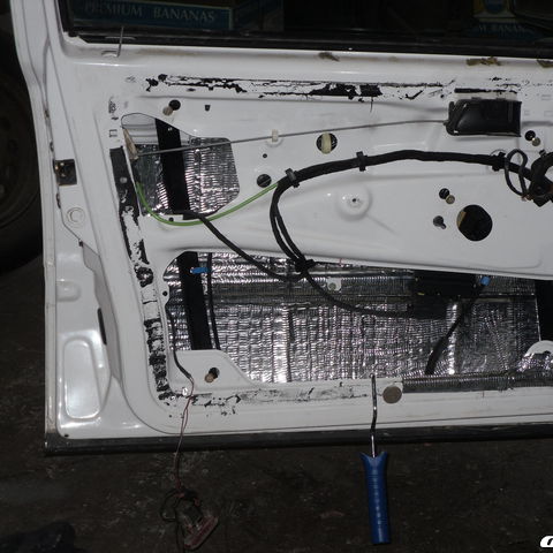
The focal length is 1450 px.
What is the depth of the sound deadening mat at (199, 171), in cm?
217.4
